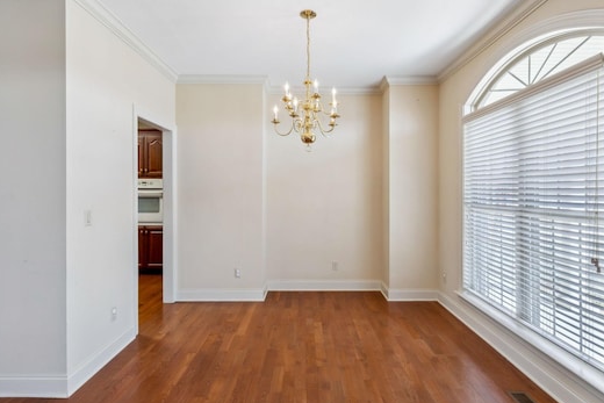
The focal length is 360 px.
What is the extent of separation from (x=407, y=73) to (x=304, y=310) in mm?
3253

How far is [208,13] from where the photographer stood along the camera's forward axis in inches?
122

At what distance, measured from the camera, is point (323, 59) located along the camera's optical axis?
4.10m

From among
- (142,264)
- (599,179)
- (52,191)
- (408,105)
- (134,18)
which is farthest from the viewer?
(142,264)

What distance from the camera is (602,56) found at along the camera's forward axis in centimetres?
213

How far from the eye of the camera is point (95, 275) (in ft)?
9.75

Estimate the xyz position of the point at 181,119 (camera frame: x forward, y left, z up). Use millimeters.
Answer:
(4851, 1592, 1094)

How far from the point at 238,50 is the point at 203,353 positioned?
3038 millimetres

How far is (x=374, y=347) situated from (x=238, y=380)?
1.29 m

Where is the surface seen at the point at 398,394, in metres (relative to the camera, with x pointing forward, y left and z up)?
(2.57, -0.69, -1.37)

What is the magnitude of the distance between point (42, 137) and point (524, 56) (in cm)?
387

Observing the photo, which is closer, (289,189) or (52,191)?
(52,191)

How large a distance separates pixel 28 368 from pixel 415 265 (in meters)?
4.12

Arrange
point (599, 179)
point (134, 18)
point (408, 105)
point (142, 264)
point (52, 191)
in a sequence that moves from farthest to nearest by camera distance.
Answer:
point (142, 264), point (408, 105), point (134, 18), point (52, 191), point (599, 179)

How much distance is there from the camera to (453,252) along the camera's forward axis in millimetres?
4346

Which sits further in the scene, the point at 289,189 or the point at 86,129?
the point at 289,189

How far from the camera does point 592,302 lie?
222 cm

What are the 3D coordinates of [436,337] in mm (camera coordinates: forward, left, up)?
(3605, -1339, -1355)

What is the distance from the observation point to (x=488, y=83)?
12.0 ft

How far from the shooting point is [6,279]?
102 inches

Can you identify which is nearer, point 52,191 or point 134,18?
point 52,191

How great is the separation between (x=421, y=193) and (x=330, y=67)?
1999mm

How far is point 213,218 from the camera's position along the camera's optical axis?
4832mm
